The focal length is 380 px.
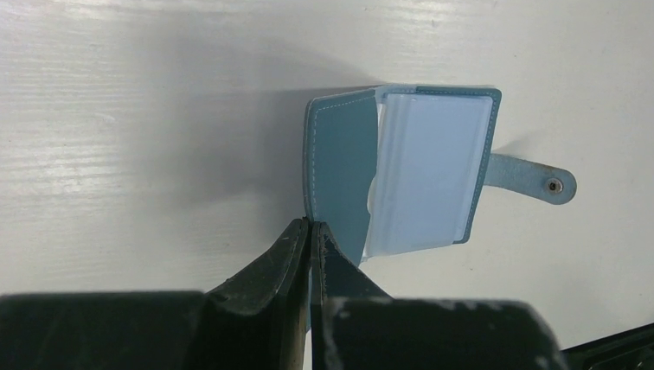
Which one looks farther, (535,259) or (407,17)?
(535,259)

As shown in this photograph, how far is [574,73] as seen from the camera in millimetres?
244

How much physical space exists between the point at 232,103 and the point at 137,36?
0.05 metres

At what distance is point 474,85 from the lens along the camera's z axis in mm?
219

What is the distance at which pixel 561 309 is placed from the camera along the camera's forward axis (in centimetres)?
34.5

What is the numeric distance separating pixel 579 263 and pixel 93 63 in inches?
15.02

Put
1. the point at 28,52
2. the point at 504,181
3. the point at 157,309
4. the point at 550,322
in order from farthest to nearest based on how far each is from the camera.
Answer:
the point at 550,322 → the point at 504,181 → the point at 28,52 → the point at 157,309

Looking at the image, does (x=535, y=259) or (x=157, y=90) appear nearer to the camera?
(x=157, y=90)

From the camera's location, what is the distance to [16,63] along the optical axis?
0.14 m

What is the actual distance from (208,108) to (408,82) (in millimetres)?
105

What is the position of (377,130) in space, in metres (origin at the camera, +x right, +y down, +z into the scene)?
(0.021, -0.023, 0.160)

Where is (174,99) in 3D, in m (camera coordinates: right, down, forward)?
(-0.067, -0.038, 0.165)

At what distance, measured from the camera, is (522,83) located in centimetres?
23.2

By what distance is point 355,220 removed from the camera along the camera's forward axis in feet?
0.54

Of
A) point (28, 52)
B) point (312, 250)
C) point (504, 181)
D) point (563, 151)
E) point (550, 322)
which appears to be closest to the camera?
point (312, 250)

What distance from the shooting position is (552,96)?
0.802ft

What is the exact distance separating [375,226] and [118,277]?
13.0 cm

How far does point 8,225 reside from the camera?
0.16 metres

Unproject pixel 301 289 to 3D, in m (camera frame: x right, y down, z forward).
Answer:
(-0.007, 0.030, 0.107)

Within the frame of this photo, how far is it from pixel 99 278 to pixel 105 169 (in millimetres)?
57

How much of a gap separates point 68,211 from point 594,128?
1.088 ft

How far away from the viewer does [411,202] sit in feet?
0.60

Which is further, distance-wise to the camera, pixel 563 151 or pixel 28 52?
pixel 563 151
